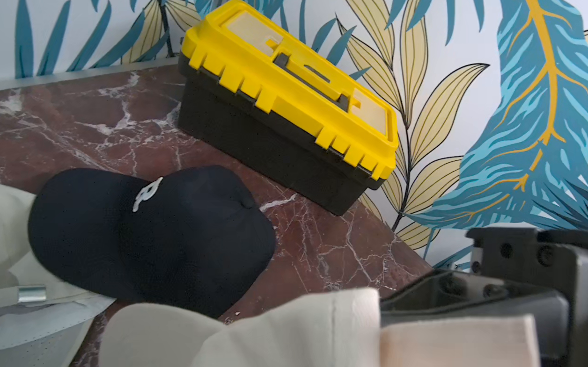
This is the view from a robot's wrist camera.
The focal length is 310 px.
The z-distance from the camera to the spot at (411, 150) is 0.646m.
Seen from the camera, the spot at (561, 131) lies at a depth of 0.493m.
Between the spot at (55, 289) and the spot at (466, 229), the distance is 0.685m.
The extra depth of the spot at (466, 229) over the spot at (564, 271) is 0.545m.
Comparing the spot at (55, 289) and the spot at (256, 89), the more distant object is the spot at (256, 89).
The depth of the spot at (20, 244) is 0.347m.
